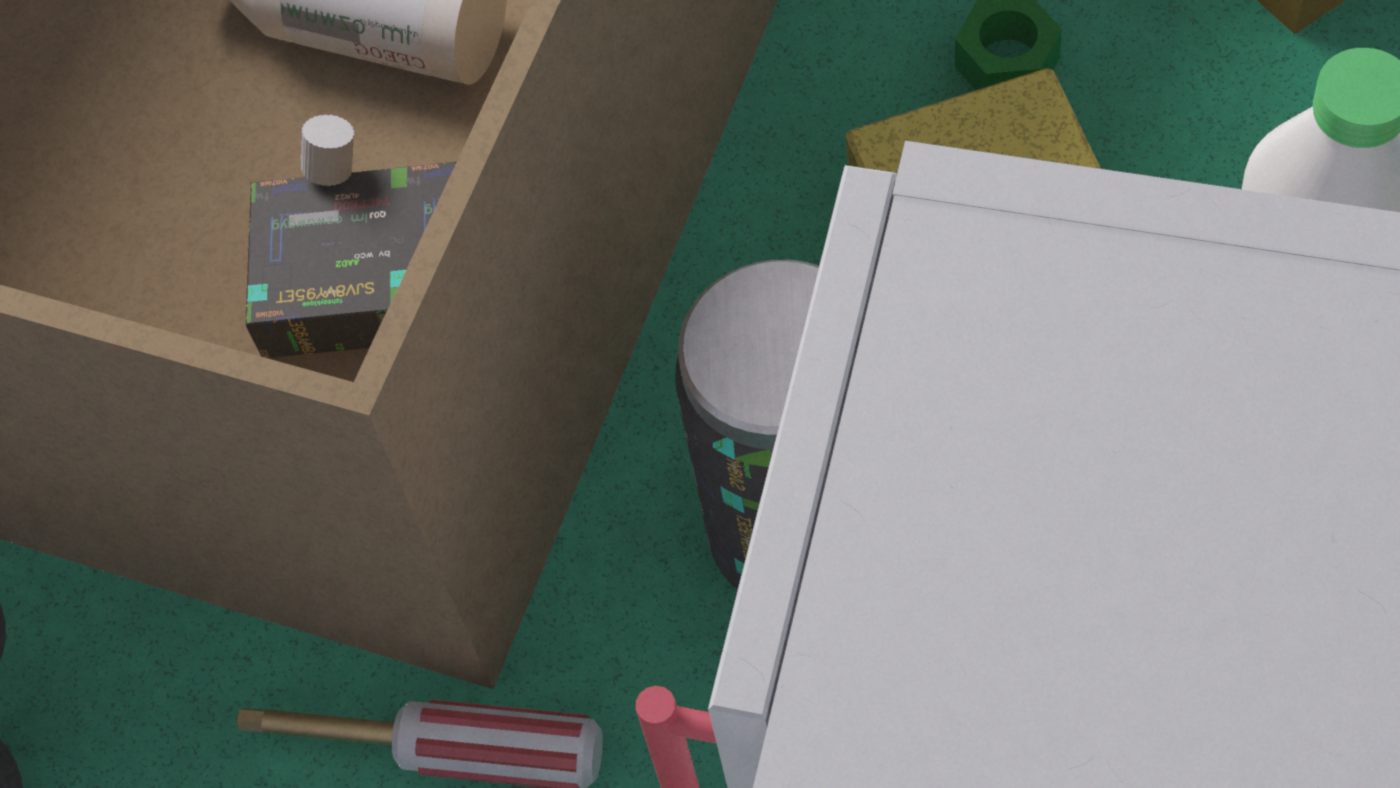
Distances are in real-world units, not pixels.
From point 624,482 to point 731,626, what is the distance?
365 mm

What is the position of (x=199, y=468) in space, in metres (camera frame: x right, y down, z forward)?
(-0.167, 0.025, 0.810)

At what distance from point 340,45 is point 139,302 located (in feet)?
0.452

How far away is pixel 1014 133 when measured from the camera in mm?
964

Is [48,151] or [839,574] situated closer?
[839,574]

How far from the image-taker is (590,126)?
85.0cm

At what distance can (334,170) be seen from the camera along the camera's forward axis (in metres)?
0.980

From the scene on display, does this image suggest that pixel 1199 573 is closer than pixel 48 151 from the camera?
Yes

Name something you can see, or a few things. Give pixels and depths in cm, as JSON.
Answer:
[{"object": "cap", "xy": [327, 150], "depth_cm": 97.2}, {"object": "nut", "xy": [1006, 26], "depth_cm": 102.4}]

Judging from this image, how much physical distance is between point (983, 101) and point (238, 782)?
394 millimetres

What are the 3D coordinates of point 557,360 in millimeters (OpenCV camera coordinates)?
(-52, -12, 883)

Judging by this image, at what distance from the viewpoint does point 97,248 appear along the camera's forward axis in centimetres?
102.1

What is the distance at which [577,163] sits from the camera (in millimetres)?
846

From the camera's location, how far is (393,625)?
88.5 centimetres

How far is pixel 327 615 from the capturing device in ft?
2.959

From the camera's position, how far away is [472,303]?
78.0 cm

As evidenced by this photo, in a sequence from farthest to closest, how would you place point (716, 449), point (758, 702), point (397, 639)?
point (397, 639) → point (716, 449) → point (758, 702)

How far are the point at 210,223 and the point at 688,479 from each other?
0.788ft
